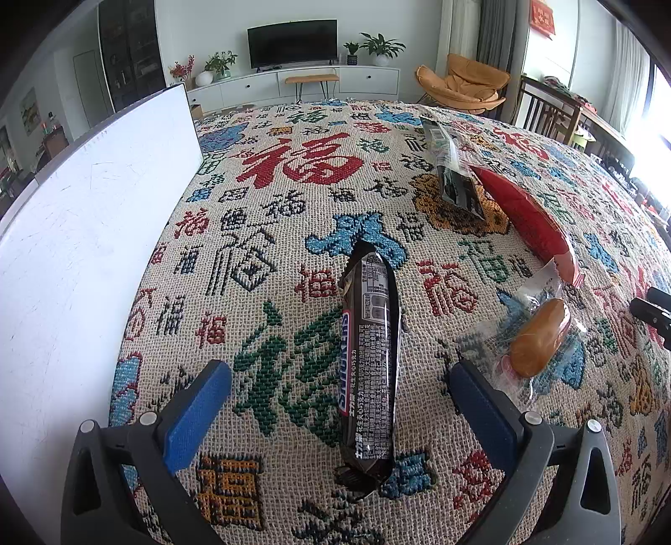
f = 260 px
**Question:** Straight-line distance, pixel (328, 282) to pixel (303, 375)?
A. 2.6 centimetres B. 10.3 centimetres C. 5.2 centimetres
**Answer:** C

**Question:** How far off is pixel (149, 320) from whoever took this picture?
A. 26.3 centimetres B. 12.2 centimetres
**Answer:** B

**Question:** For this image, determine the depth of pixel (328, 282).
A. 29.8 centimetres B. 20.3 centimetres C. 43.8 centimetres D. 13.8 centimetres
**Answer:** D

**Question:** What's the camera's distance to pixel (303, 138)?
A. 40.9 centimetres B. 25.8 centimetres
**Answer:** B

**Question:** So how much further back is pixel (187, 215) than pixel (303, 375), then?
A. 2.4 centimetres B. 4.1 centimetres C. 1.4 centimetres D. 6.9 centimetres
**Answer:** D

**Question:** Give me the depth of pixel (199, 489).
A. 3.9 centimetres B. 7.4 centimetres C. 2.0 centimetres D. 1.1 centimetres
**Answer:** B

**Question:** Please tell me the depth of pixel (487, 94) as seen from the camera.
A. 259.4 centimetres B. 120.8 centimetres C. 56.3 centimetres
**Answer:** B

